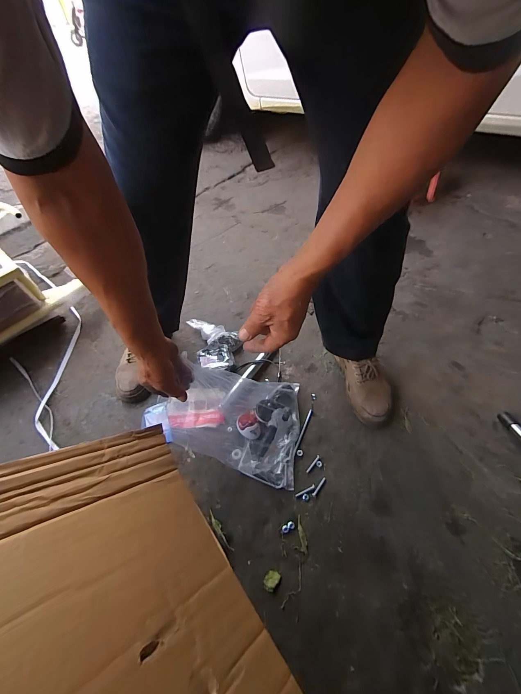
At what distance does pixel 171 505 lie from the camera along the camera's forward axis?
0.334m

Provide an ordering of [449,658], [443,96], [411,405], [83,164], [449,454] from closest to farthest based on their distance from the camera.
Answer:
[443,96], [83,164], [449,658], [449,454], [411,405]

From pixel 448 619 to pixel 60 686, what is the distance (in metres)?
0.533

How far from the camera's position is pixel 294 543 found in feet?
1.681

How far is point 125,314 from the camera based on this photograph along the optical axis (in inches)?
14.50

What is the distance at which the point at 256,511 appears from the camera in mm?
550

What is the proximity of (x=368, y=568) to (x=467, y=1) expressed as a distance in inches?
26.39

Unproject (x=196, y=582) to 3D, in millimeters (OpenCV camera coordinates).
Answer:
(-66, 242, 288)

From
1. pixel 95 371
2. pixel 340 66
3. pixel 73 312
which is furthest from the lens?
pixel 73 312

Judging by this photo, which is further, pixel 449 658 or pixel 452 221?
pixel 452 221

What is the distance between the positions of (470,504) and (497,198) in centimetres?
128.3

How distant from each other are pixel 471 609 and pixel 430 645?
0.087m

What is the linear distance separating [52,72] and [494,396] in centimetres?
88.3

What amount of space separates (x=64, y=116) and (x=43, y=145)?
1.08 inches

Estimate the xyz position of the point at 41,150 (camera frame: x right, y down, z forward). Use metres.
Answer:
(-0.172, -0.154, 0.220)

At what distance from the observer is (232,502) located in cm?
56.3

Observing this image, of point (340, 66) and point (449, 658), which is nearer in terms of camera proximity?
point (340, 66)

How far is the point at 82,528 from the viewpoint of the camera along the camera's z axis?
0.929 ft

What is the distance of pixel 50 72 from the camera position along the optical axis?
0.196 meters

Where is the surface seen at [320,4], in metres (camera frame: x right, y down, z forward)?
(0.070, -0.403, 0.329)

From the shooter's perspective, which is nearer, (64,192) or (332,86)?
(64,192)

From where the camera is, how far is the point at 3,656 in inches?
7.95

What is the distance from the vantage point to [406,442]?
1.978 ft
